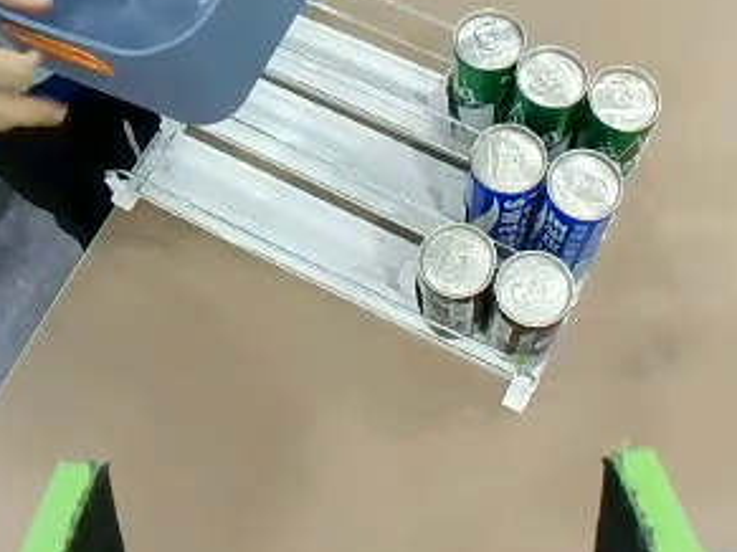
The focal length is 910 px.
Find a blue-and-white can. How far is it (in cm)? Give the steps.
Location: (586, 181)
Edge pixels: (545, 195), (610, 224)
Span in the image = √((610 − 545)² + (224 − 195)²) = 71 px
Real span ≈ 4.7 cm
Distance = focal length × real span ÷ span in the image = 910 × 4.7 ÷ 71 = 60.2 cm
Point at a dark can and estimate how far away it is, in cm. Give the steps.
Location: (454, 257)
Edge pixels: (418, 270), (490, 285)
Span in the image = √((490 − 418)² + (285 − 270)²) = 74 px
Real span ≈ 4.8 cm
Distance = focal length × real span ÷ span in the image = 910 × 4.8 ÷ 74 = 59.0 cm
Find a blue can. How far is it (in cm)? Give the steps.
Location: (505, 158)
Edge pixels: (470, 181), (540, 191)
Span in the image = √((540 − 470)² + (191 − 181)²) = 71 px
Real span ≈ 4.7 cm
Distance = focal length × real span ÷ span in the image = 910 × 4.7 ÷ 71 = 60.2 cm
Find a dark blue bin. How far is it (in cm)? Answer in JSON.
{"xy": [130, 11], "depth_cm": 56.4}
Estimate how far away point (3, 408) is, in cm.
69.4
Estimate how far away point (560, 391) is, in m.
0.673
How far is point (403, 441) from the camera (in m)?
0.666
